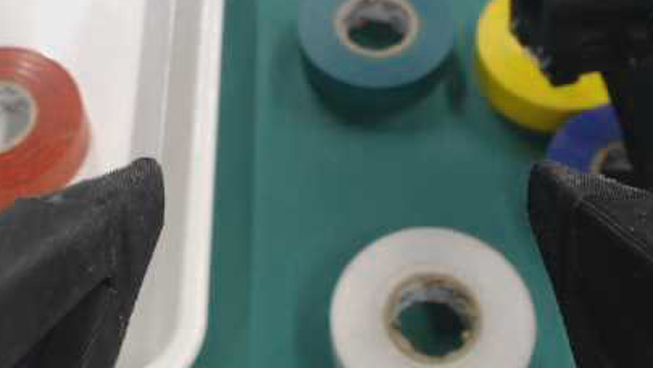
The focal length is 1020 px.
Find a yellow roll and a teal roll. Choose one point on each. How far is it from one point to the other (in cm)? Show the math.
Yellow roll: at (516, 87), depth ≈ 44.6 cm
Teal roll: at (376, 28), depth ≈ 48.3 cm
Gap in the image plane ≈ 6.7 cm
Depth gap = 48.3 − 44.6 = 3.7 cm
Total distance = √(gap in the image plane² + depth gap²) = √(6.7² + 3.7²) = 7.7 cm
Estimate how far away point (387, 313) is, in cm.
38.6
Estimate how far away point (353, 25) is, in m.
0.476
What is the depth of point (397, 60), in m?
0.452
